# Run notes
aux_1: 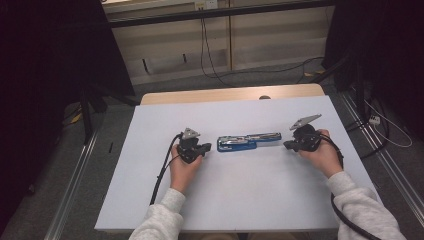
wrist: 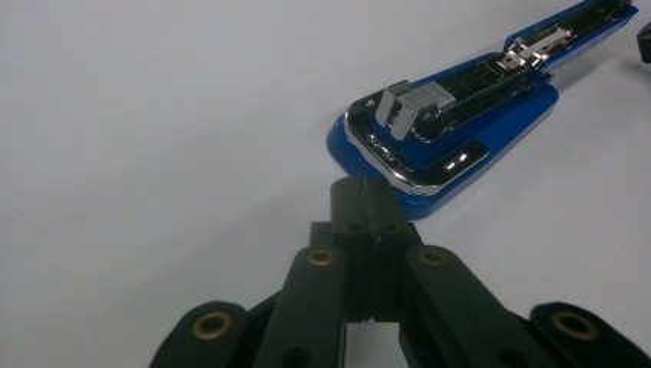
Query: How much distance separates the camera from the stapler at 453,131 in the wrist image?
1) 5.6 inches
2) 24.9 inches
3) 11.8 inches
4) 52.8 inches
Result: 1
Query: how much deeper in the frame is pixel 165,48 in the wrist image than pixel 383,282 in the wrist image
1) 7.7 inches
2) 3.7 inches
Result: 2
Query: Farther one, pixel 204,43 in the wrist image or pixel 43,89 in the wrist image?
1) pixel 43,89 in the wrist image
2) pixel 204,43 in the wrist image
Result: 2
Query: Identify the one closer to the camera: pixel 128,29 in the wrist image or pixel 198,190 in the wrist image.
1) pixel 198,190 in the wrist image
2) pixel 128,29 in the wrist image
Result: 1
